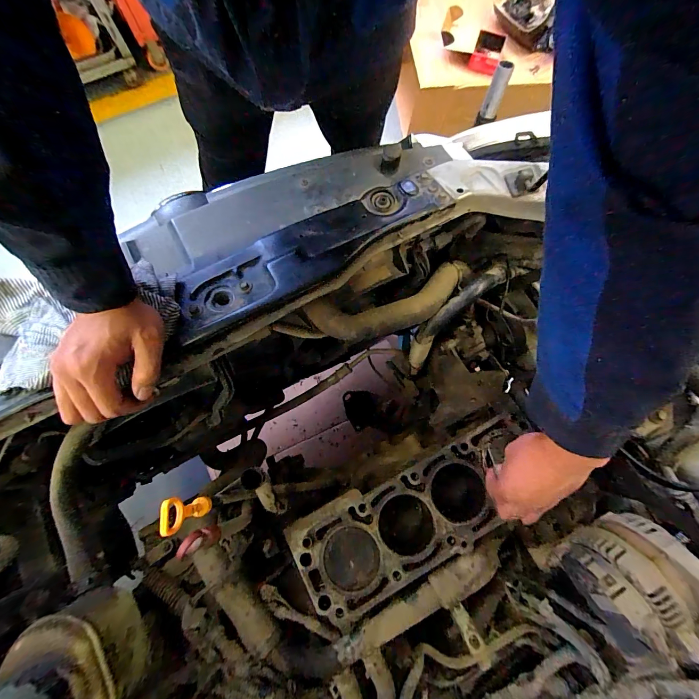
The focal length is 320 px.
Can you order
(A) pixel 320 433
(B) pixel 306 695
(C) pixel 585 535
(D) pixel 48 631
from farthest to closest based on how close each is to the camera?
(A) pixel 320 433, (C) pixel 585 535, (B) pixel 306 695, (D) pixel 48 631

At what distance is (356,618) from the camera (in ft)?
1.457

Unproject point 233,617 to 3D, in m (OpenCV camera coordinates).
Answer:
(-0.160, 0.369, 0.435)

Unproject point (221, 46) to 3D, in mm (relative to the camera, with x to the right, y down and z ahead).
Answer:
(-167, -396, 413)

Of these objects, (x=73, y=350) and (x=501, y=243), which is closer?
(x=73, y=350)

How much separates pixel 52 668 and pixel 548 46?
197.6 cm

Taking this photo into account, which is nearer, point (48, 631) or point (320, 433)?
point (48, 631)

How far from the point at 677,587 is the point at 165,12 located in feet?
3.295

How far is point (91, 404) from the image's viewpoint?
0.303m

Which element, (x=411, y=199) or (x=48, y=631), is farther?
(x=411, y=199)

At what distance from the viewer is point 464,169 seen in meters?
0.444

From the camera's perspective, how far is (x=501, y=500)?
43.2 cm

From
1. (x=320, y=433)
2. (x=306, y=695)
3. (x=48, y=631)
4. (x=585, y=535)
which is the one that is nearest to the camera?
(x=48, y=631)

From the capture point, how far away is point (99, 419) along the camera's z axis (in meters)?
0.309

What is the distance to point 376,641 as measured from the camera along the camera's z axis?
0.437m

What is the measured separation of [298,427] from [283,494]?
63.3cm

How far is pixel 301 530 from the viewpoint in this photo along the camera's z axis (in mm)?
475

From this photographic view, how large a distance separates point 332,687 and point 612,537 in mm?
447

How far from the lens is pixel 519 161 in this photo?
1.401 feet

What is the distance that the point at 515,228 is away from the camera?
52.1cm

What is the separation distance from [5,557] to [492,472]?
1.978 feet

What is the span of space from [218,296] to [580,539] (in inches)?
25.26

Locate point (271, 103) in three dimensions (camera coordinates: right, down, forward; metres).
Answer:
(-0.119, -0.375, 0.482)
